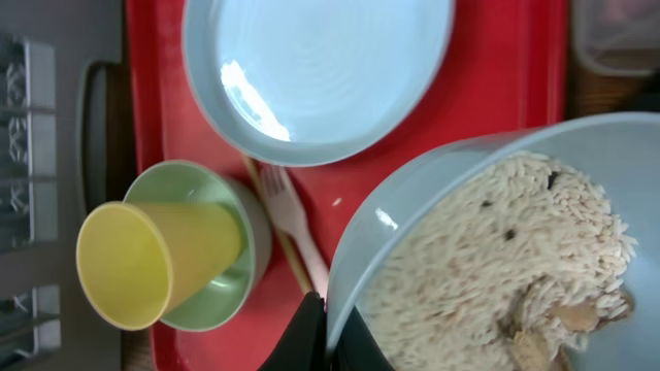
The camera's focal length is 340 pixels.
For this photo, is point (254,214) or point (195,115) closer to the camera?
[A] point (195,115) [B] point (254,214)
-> [B]
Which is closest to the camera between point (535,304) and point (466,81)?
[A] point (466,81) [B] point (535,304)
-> [B]
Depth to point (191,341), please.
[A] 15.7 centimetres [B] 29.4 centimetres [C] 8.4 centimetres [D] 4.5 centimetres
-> [B]
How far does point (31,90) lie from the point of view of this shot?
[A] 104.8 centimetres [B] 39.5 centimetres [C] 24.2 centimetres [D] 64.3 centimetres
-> [C]
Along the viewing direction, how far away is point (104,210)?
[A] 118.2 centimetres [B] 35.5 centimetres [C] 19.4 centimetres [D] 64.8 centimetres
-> [C]
